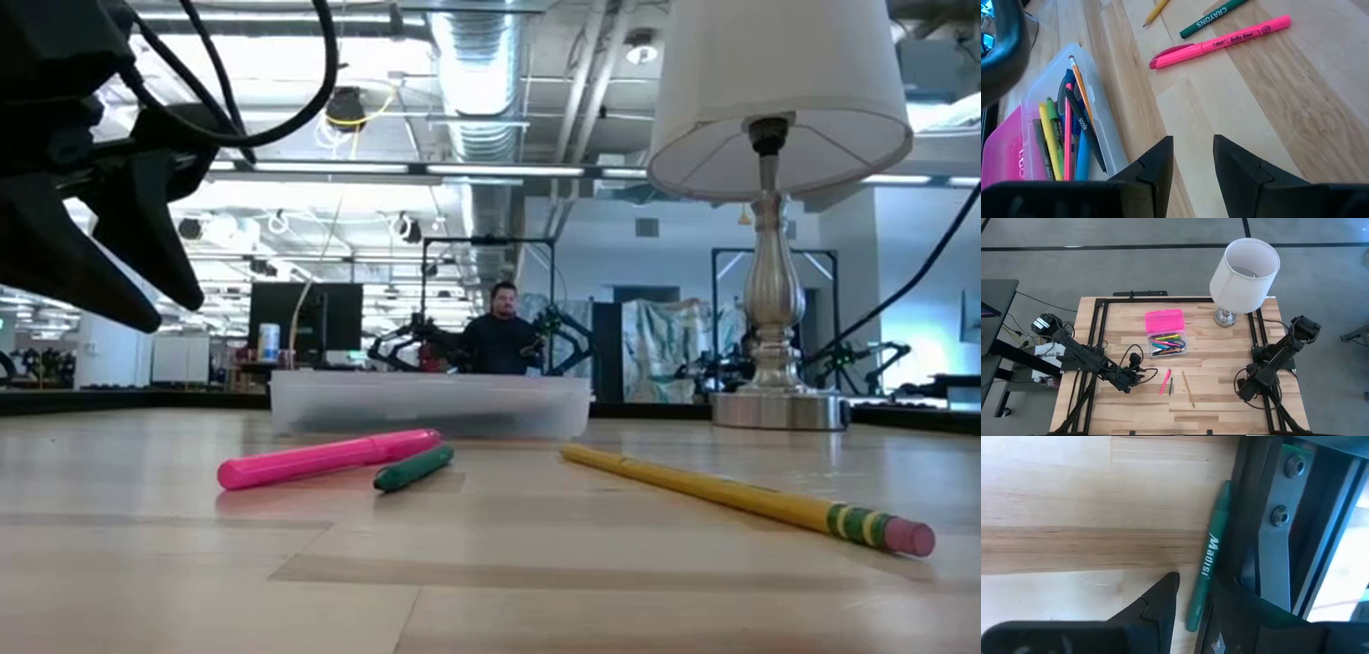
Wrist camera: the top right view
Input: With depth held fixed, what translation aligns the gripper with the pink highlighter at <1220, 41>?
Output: Right 0.03 m; up 0.05 m
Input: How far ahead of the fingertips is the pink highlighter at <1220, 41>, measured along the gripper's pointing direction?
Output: Approximately 0.10 m
